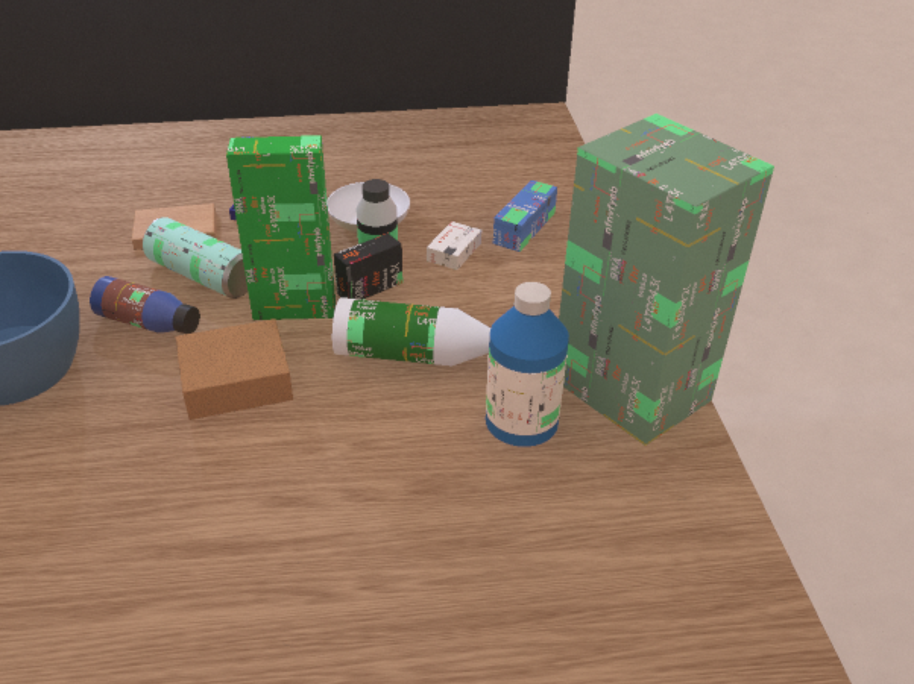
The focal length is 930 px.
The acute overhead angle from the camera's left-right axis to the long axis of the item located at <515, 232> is 61 deg.
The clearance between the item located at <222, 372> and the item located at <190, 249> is 83 millimetres.
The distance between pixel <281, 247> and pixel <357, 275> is 97 millimetres.
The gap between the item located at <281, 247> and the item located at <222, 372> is 45 millimetres.
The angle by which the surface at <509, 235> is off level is 90 deg.
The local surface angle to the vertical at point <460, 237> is 89 deg.
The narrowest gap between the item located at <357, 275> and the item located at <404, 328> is 44 millimetres.
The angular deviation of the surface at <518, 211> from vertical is 90 deg.
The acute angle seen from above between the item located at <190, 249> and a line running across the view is 34 deg.
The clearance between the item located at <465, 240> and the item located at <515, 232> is 14 millimetres.
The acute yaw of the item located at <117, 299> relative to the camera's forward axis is 69 deg.
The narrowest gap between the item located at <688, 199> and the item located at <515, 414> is 29 millimetres.
